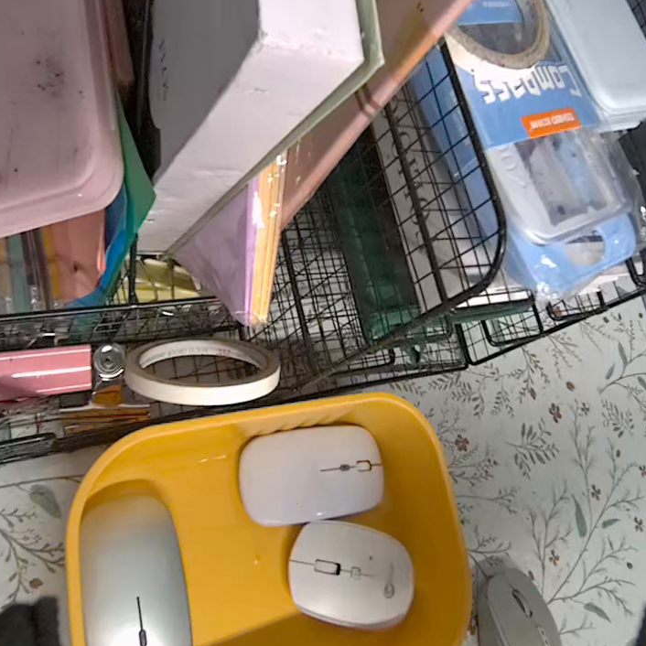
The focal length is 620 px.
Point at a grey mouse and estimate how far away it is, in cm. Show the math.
Pixel: (130, 548)
Opposite edges: (82, 615), (188, 603)
Size in the image = sqrt((188 - 82)**2 + (615 - 603)**2) = 107 px
True size ~ 5.4 cm
Distance = focal length * true size / size in the image = 620 * 5.4 / 107 = 31.3 cm
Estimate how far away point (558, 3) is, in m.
0.35
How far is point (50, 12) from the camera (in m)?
0.29
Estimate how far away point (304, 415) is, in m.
0.39
